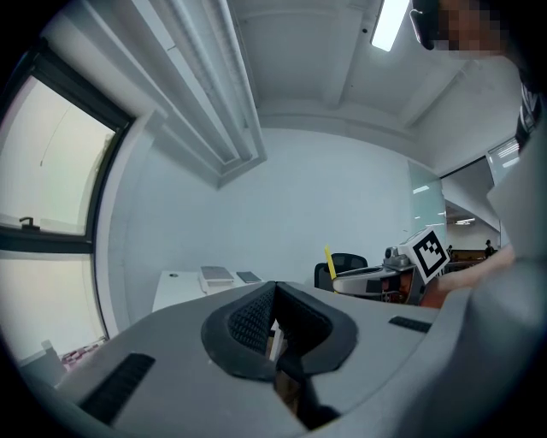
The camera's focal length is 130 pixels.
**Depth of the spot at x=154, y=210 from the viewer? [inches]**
about 26.9 in

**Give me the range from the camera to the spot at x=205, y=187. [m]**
about 1.227 m

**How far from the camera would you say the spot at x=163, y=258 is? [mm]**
about 782 mm

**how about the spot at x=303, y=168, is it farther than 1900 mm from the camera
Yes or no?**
no

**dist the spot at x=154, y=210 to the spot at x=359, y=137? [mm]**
about 2444 mm

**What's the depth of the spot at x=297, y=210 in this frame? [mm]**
about 1307 mm

